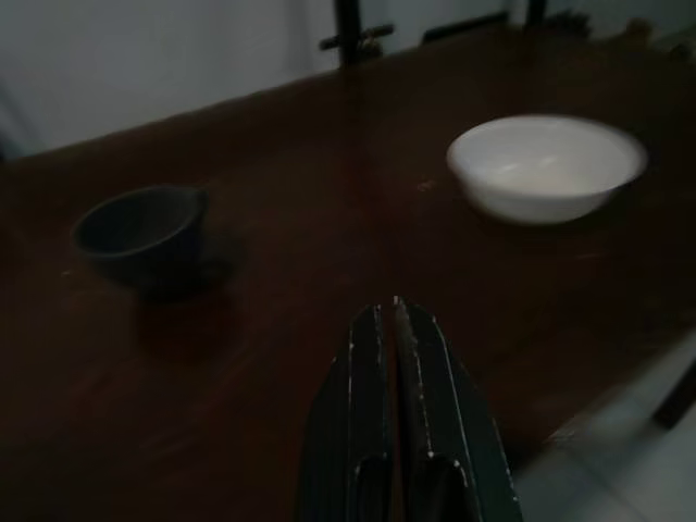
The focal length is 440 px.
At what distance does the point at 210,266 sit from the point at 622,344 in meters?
0.301

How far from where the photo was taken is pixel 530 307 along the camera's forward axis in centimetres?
29.5

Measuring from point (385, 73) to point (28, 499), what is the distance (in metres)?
0.748

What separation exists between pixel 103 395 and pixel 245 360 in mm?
90

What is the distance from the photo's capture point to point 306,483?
2.57 inches

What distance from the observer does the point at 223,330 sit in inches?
12.29

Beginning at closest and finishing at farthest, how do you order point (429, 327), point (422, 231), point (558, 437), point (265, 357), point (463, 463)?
point (463, 463), point (429, 327), point (558, 437), point (265, 357), point (422, 231)

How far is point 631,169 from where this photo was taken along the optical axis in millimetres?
347

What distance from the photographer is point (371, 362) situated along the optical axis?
0.265ft

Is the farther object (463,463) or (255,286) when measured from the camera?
(255,286)

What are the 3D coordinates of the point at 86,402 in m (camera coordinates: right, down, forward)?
(-0.166, 0.084, 0.277)

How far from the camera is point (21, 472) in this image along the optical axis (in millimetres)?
244

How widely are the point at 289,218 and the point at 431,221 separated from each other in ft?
0.435

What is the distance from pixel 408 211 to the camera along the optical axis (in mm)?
399

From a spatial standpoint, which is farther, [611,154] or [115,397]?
[611,154]

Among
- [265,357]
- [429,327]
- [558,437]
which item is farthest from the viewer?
[265,357]

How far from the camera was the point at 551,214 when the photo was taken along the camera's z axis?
0.331m

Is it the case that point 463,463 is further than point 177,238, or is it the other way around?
point 177,238

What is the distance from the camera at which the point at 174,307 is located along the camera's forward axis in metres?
0.337

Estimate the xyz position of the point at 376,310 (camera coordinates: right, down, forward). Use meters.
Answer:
(0.005, 0.010, 0.101)

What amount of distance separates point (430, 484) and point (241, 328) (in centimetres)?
26.3

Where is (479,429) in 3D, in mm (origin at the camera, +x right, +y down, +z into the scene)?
(19, 25, 69)

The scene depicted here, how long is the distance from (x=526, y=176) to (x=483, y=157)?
44 millimetres
